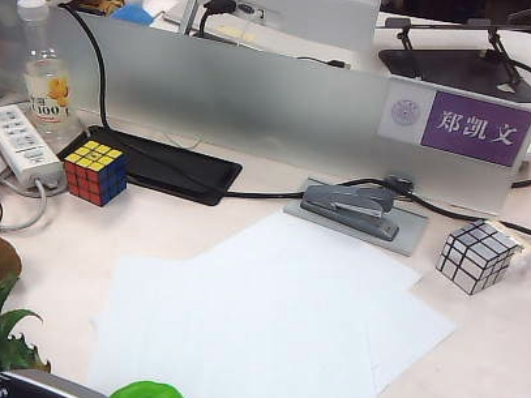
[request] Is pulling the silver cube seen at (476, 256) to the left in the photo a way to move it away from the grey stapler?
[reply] No.
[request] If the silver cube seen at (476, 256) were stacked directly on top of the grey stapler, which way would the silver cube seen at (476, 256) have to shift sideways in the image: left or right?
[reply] Left.
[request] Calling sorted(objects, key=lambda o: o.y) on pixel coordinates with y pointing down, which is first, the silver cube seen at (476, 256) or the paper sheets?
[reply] The silver cube.
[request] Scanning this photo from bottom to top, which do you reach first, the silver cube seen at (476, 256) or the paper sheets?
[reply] The paper sheets.
